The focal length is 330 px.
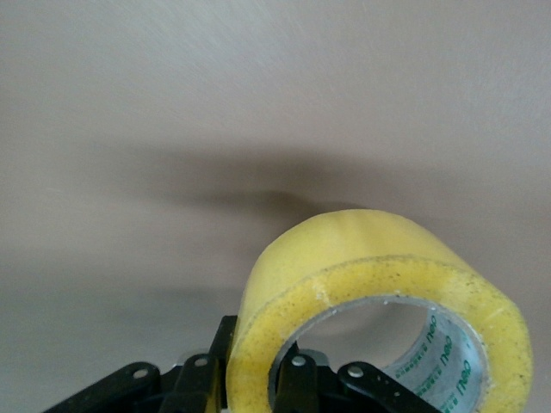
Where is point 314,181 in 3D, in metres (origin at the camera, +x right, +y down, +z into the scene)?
(0.019, -0.015, 0.178)

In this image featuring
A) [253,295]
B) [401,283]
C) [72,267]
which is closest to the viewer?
[401,283]

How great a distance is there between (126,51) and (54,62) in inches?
1.26

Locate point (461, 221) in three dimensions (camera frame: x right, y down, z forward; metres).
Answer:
(0.106, 0.007, 0.192)

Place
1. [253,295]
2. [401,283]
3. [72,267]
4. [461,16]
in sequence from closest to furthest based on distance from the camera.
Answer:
[401,283], [253,295], [461,16], [72,267]

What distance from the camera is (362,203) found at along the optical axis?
18.4 centimetres

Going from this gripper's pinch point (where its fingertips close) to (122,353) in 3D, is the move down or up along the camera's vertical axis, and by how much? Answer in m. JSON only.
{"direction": "down", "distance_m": 0.026}

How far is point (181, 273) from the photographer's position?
7.45 inches

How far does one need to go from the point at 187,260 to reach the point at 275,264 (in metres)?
0.073

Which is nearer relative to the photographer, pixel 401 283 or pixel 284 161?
pixel 401 283

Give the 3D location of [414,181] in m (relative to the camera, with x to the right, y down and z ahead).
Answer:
(0.076, -0.016, 0.184)

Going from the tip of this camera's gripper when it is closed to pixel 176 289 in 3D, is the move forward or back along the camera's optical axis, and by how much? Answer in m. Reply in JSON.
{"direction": "forward", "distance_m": 0.028}

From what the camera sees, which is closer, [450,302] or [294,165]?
[450,302]

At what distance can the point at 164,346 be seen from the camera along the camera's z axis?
8.04 inches

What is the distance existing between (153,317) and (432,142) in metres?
0.186

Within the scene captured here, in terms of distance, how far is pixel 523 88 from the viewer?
16.7 cm

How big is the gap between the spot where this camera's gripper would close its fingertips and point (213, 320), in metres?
0.047

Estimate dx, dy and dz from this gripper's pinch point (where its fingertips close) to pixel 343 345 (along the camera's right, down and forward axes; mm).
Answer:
(51, 21, 41)

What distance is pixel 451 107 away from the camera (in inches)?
6.73

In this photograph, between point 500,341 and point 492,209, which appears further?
point 492,209

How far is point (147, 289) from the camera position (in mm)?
191

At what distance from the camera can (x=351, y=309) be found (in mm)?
196

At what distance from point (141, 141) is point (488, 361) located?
0.568ft

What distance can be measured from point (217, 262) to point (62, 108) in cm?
10.8

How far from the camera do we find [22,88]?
0.150 m

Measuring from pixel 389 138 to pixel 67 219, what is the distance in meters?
0.174

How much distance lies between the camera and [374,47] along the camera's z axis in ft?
0.523
